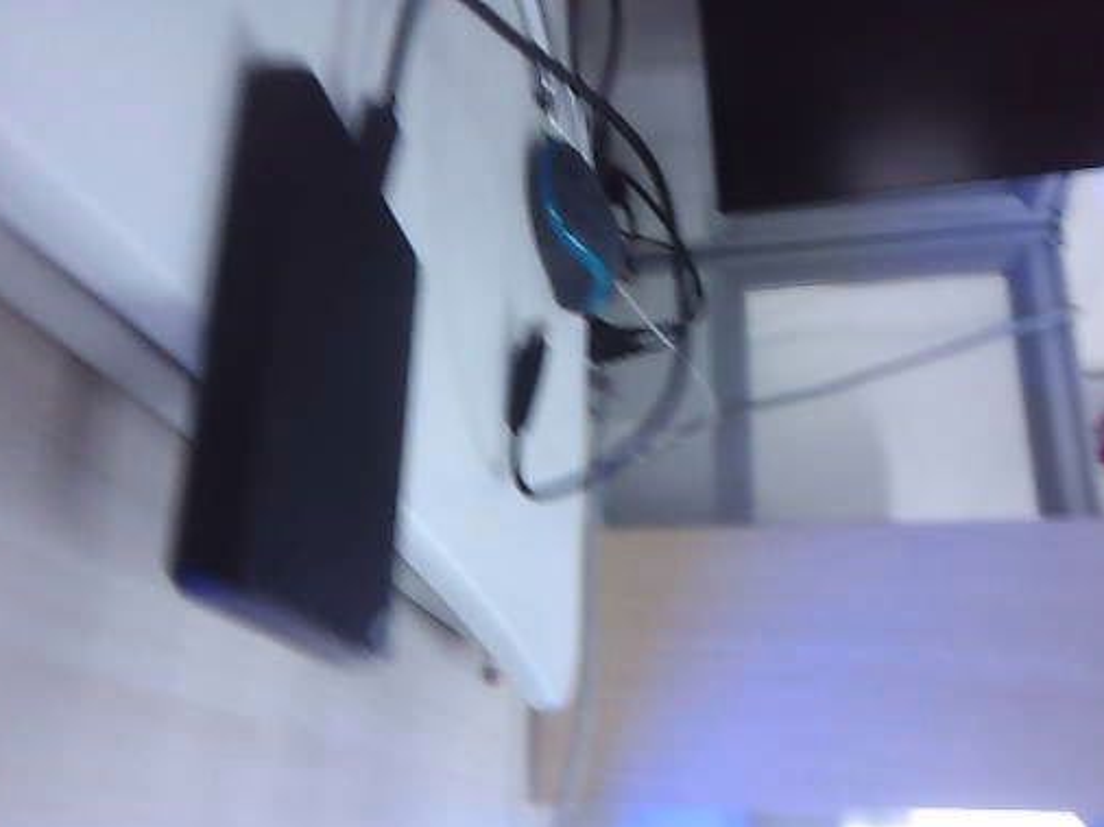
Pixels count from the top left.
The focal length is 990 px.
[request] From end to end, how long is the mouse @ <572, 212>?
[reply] 9.5 cm
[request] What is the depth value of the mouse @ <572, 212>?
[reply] 50.3 cm
